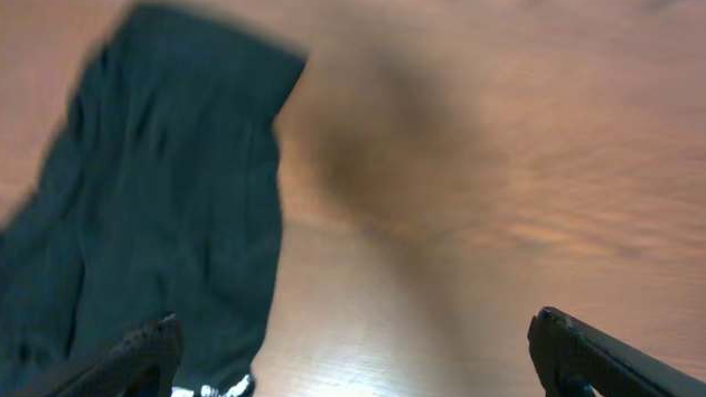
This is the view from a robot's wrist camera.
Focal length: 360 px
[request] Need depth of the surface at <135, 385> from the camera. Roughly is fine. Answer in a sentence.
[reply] The surface at <135, 385> lies at roughly 8 centimetres from the camera.
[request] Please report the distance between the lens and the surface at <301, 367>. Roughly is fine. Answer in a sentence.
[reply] In camera coordinates, the surface at <301, 367> has a depth of 30 centimetres.
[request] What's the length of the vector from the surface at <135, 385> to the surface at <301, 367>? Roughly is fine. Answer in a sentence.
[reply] Measured in 3D, the distance from the surface at <135, 385> to the surface at <301, 367> is 24 centimetres.
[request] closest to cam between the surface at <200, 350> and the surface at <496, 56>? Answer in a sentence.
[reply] Of the surface at <200, 350> and the surface at <496, 56>, the one in front from the camera's view is the surface at <200, 350>.
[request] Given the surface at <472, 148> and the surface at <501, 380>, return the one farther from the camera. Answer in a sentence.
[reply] Of the surface at <472, 148> and the surface at <501, 380>, the more remote from the camera is the surface at <472, 148>.
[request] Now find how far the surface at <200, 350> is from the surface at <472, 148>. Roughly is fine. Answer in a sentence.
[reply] The 3D distance between the surface at <472, 148> and the surface at <200, 350> comes to 30 centimetres.
